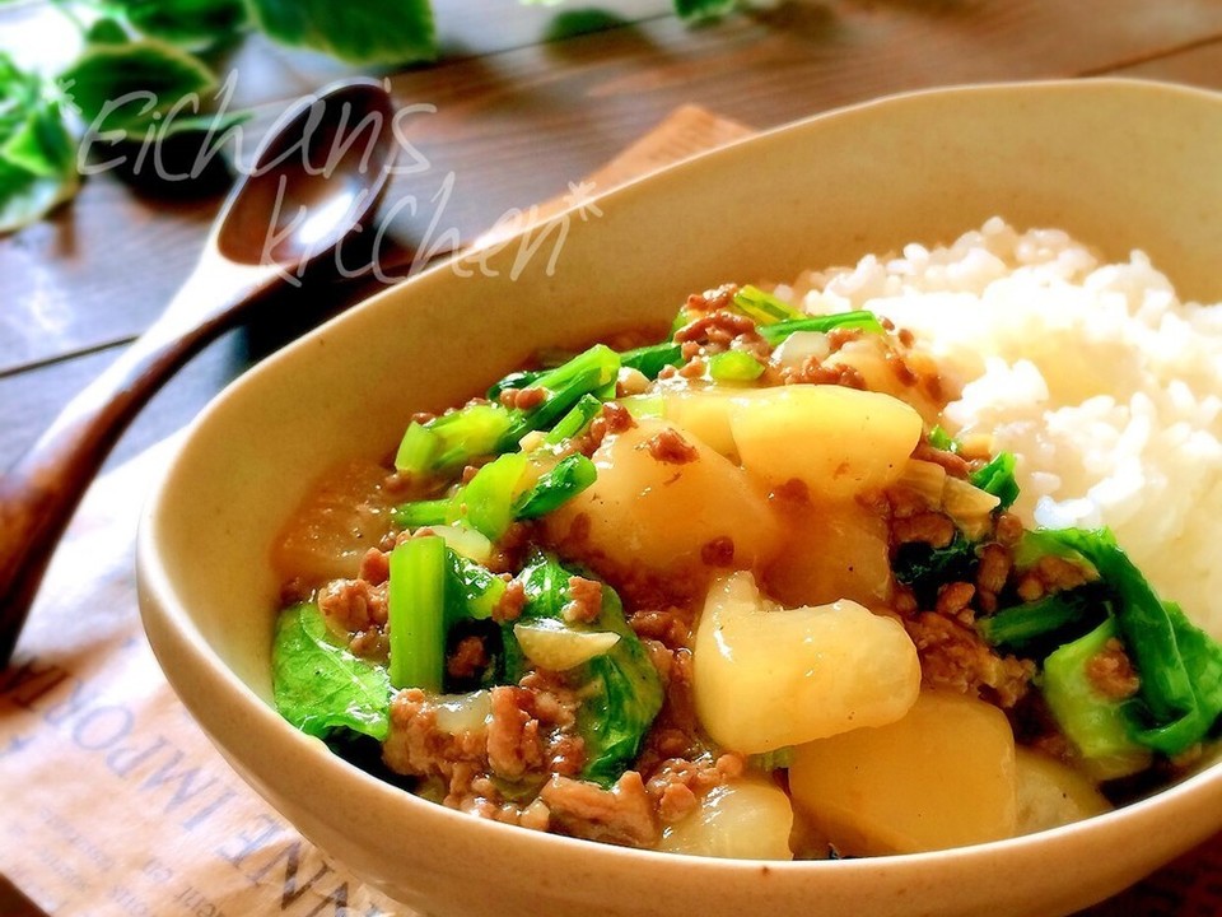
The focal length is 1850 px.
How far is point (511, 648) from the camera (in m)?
0.293
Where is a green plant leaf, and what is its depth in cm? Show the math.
Pixel: (134, 84)
Opposite edges: (64, 92), (215, 77)
Size in the image = sqrt((215 - 64)^2 + (92 - 77)^2) = 152 px
True size: about 4.4 cm
Distance from the camera = focal length * true size / size in the image = 1850 * 4.4 / 152 = 53.6 cm
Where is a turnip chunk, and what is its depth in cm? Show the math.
Pixel: (912, 781)
Opposite edges: (794, 801), (1013, 760)
Size in the image = sqrt((1013 - 794)^2 + (801 - 760)^2) = 223 px
True size: about 3.4 cm
Distance from the camera = focal length * true size / size in the image = 1850 * 3.4 / 223 = 28.2 cm
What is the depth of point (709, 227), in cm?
39.8
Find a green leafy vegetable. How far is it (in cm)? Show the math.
Pixel: (601, 676)
Opposite edges: (540, 552), (632, 760)
Size in the image = sqrt((632 - 540)^2 + (760 - 552)^2) = 227 px
True size: about 3.5 cm
Distance from the camera = focal length * true size / size in the image = 1850 * 3.5 / 227 = 28.5 cm
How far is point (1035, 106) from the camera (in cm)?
41.2
